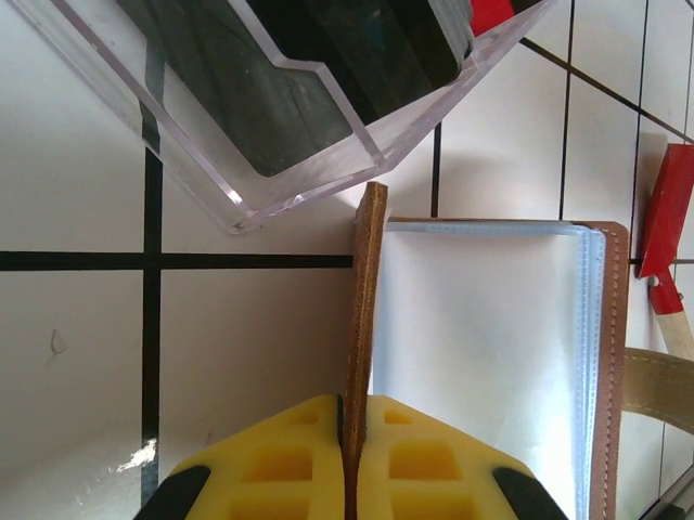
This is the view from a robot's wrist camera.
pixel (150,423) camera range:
0.103 m.
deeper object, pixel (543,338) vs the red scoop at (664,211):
The red scoop at (664,211).
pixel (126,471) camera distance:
0.101 m.
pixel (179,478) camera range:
0.060 m.
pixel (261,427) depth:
0.077 m.
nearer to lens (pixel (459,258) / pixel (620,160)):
Pixel (459,258).
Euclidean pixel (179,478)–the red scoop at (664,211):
0.335 m.
